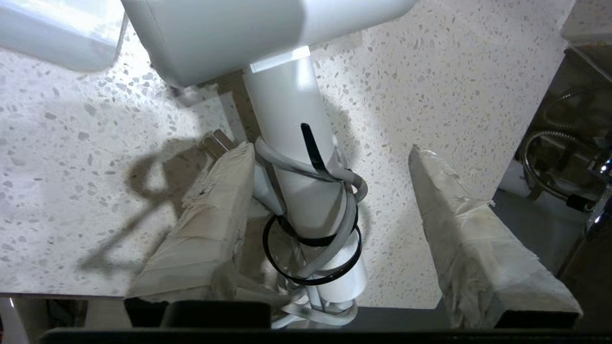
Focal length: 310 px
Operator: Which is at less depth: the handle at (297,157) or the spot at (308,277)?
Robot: the handle at (297,157)
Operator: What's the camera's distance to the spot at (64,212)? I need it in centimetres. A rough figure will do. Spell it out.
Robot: seventeen centimetres
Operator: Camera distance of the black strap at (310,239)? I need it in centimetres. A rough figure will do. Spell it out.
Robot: seventeen centimetres
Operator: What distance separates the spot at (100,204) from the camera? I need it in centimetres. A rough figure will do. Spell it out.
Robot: seventeen centimetres
